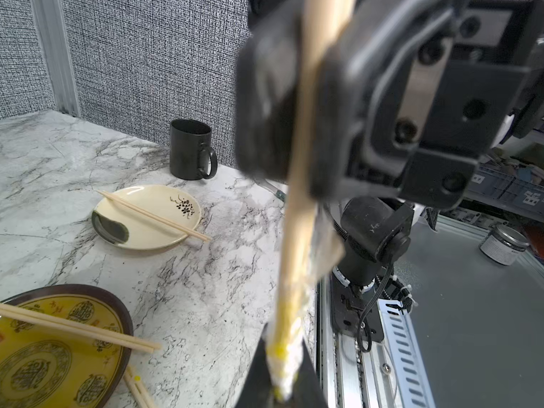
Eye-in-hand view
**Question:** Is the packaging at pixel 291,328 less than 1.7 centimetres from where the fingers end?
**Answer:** no

